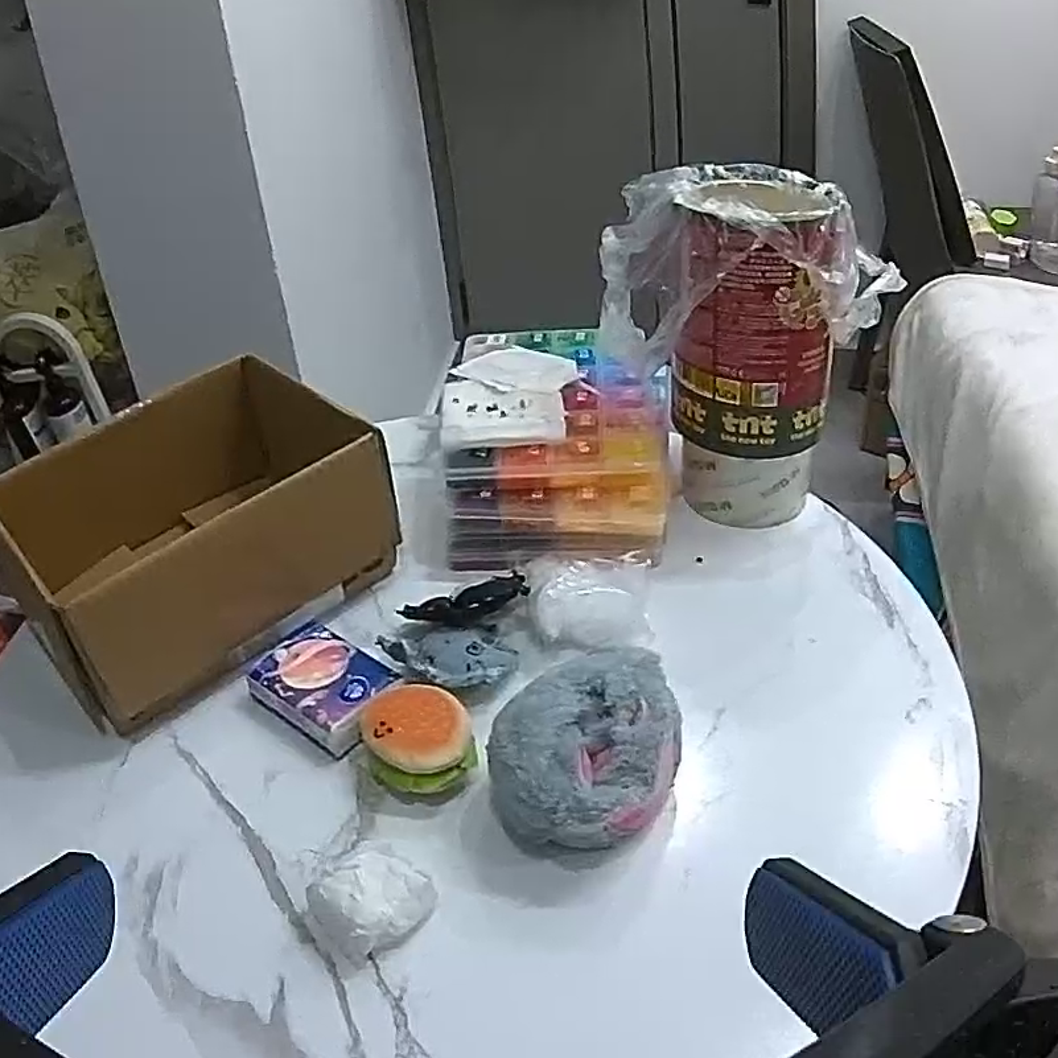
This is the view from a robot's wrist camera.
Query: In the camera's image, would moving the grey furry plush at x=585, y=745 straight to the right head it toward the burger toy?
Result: no
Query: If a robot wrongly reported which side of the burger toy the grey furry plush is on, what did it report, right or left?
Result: left
